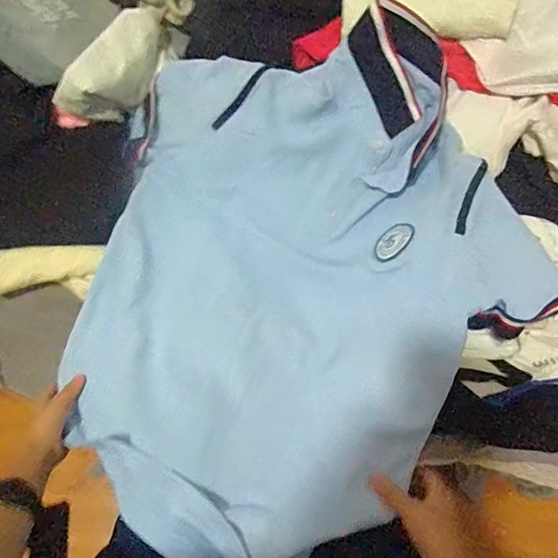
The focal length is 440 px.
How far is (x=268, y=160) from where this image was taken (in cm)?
55.9

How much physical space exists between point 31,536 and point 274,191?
0.454 meters

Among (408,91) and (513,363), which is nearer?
(513,363)

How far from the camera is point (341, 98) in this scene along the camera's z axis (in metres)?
0.557

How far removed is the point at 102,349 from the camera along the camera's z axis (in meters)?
0.533

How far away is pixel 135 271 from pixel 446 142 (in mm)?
415

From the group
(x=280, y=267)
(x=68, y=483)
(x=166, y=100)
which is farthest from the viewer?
(x=68, y=483)

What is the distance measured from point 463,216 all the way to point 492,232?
0.116 feet

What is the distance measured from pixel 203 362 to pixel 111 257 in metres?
0.189

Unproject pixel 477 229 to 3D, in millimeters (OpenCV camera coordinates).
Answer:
(216, -53, 485)

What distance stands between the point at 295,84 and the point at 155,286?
30.8cm

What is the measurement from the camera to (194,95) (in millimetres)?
573

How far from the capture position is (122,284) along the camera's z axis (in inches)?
21.38

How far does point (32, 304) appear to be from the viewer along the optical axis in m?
0.736

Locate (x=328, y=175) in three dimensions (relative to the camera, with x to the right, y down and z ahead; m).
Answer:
(0.062, -0.129, 0.558)

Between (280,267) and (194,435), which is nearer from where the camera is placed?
(194,435)

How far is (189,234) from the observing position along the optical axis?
55.6 cm

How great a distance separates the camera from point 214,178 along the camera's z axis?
0.567 m

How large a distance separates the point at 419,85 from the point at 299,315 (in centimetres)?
32.0

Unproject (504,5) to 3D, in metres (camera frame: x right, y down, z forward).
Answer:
(0.265, -0.322, 0.537)

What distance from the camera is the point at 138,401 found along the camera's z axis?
47.1cm

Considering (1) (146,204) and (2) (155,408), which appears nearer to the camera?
(2) (155,408)

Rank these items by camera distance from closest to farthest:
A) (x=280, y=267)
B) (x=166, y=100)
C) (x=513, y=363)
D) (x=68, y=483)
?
(x=513, y=363) < (x=280, y=267) < (x=166, y=100) < (x=68, y=483)
